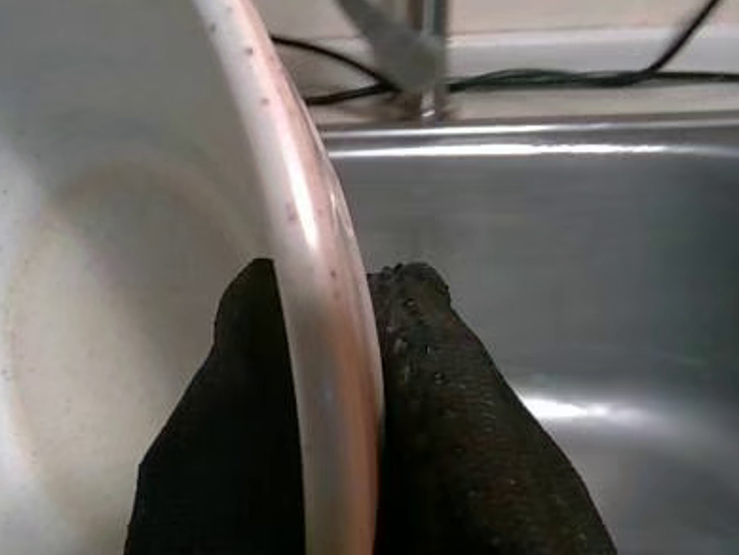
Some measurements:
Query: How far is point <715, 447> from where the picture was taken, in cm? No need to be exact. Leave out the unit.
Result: 47
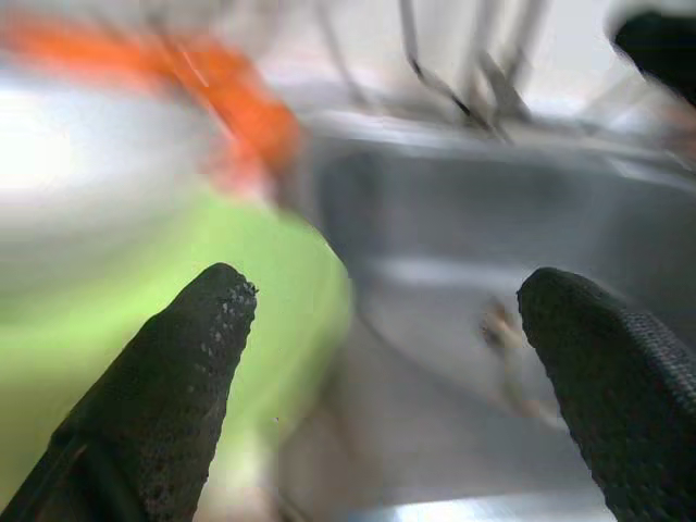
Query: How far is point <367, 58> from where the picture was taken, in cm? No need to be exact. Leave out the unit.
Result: 50
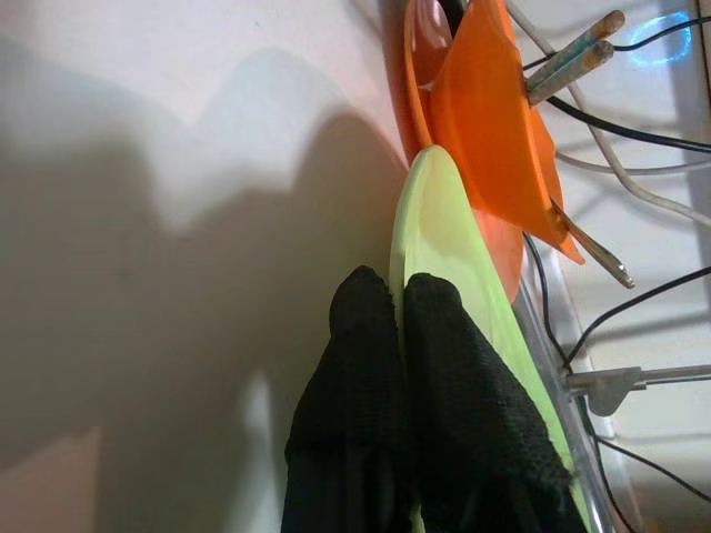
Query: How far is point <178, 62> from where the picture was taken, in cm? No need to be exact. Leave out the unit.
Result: 10
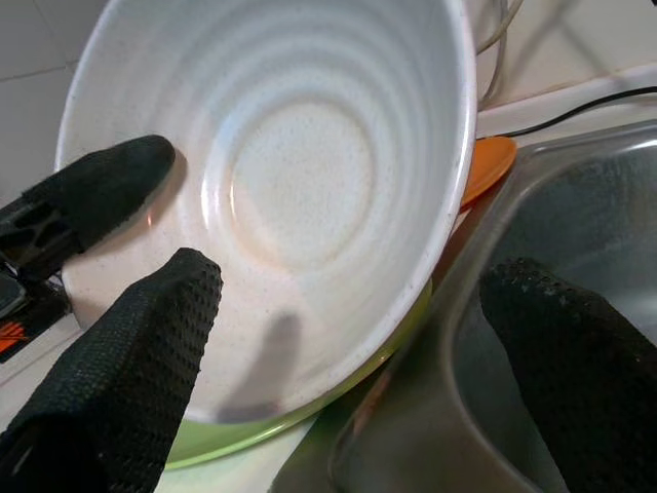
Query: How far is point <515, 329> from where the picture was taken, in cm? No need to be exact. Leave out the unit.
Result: 9
